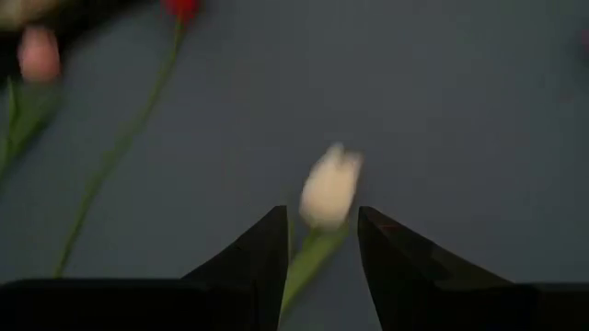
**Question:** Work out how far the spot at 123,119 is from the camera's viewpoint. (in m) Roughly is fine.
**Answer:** 0.29 meters.

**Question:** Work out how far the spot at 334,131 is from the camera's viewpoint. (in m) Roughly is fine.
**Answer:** 0.23 meters.

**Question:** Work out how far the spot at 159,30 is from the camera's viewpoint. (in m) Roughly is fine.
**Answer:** 0.32 meters.

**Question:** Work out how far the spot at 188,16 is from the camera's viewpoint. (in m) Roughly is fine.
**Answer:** 0.31 meters.

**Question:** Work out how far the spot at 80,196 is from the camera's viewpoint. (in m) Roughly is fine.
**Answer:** 0.28 meters.

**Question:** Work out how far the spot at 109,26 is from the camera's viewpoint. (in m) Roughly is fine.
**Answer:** 0.35 meters.

